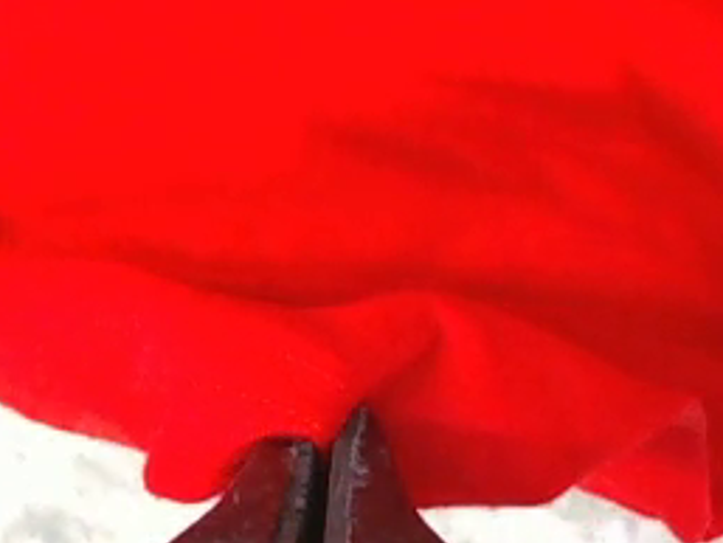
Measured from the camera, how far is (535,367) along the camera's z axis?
0.586 ft

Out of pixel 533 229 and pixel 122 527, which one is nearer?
pixel 533 229

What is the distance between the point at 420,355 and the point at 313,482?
5.7 cm

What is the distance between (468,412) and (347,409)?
0.026 meters

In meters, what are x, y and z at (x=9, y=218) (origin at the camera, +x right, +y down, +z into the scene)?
(-0.095, -0.014, 0.299)

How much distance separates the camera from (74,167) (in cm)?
29.6

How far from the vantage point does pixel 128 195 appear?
0.292 metres

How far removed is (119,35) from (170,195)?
4.4cm

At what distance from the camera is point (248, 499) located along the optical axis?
0.109 m

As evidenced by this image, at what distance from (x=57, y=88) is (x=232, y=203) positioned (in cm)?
5.7

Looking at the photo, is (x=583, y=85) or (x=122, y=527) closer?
(x=583, y=85)

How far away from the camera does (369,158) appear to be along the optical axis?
0.916 feet

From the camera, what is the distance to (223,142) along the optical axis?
0.943 feet

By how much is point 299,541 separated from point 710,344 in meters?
0.187

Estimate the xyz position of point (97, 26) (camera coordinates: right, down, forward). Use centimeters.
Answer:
(-6.9, -6.4, 29.0)

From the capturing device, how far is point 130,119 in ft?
0.958

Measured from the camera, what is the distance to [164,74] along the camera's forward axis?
288mm

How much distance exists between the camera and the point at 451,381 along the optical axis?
169 millimetres

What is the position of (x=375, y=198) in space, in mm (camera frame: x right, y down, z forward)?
(3, -18, 279)
